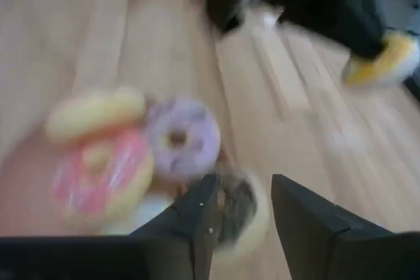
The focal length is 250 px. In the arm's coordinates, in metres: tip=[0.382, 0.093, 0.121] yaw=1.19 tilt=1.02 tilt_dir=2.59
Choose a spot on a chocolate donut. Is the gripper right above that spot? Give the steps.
Chocolate donut: at (238, 206)
Going straight down, the gripper lands at: (196, 256)
Error right in the picture ≈ 0.016 m
Error up in the picture ≈ 0.019 m
Picture right, in the arm's axes = (cos(yaw), sin(yaw)) = (cos(1.19), sin(1.19)) = (0.372, 0.928)
Picture up, in the arm's axes = (-sin(yaw), cos(yaw)) = (-0.928, 0.372)
Move = error right × picture right + error up × picture up = 0.016 × (0.372, 0.928) + 0.019 × (-0.928, 0.372) = (-0.012, 0.022) m
Goal = tip + move = (0.382, 0.093) + (-0.012, 0.022) = (0.370, 0.115) m
Length of the move = √((-0.012)² + 0.022²) = 0.025 m
Lined up (within 0.02 m)? 0.025 ≥ 0.02, so no
